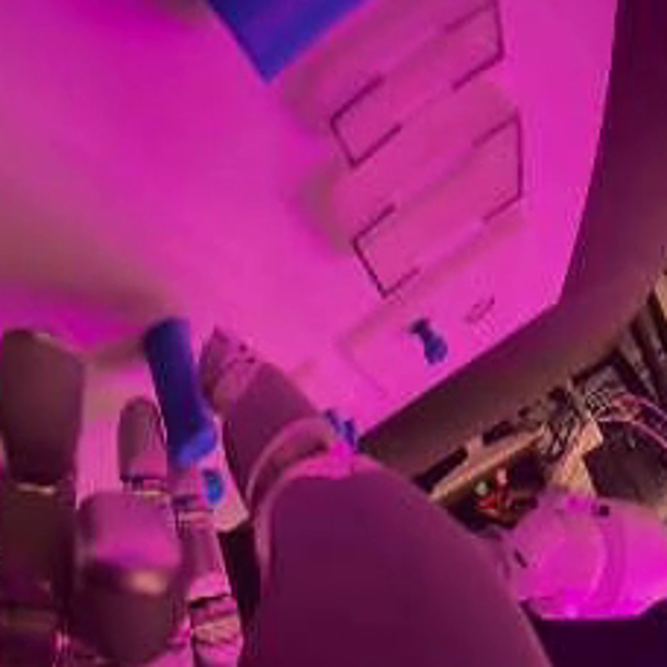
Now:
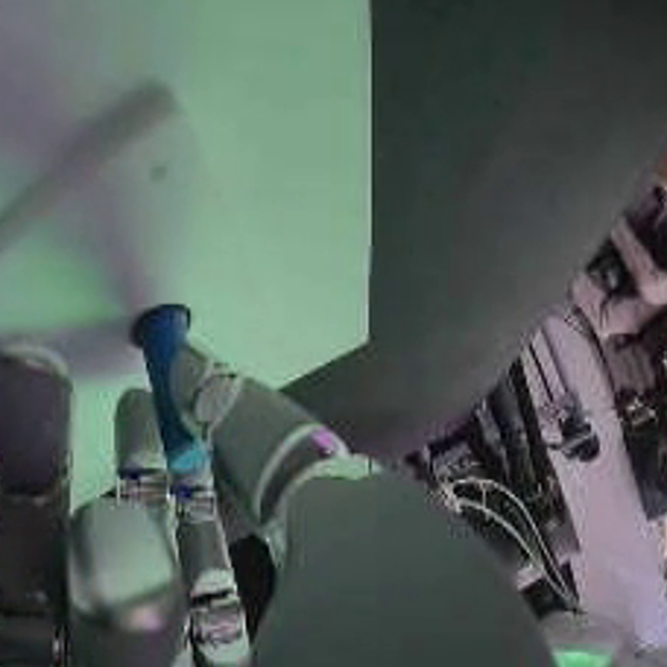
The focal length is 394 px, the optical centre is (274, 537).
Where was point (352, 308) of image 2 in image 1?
[555, 283]
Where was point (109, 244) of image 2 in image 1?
[478, 270]
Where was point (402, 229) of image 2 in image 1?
[588, 237]
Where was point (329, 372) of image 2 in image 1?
[532, 323]
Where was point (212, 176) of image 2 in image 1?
[521, 236]
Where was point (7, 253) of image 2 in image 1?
[444, 275]
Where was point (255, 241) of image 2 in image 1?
[526, 260]
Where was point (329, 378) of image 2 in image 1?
[530, 327]
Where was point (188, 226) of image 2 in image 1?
[505, 258]
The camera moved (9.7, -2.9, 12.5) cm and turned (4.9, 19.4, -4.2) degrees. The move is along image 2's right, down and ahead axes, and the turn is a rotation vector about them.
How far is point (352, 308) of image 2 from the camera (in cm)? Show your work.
In image 1: (555, 283)
Lens distortion: too large to triangulate
Depth ~ 18.7 cm
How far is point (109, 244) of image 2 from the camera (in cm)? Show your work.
In image 1: (478, 270)
Lens distortion: too large to triangulate
Depth ~ 9.2 cm
